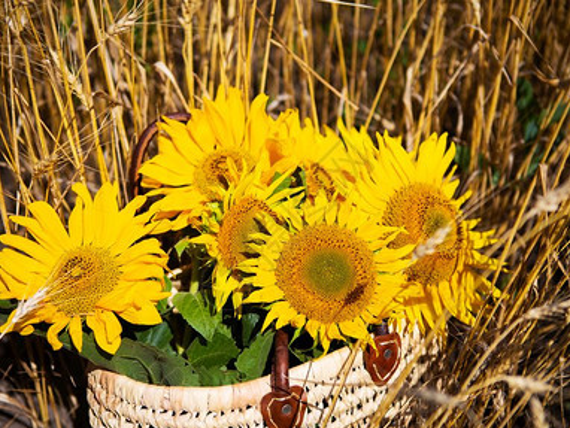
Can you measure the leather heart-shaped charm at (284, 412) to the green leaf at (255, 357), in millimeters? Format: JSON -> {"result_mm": 86}
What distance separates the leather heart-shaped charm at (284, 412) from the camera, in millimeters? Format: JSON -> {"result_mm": 915}
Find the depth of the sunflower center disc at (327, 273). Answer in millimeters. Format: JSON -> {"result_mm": 939}
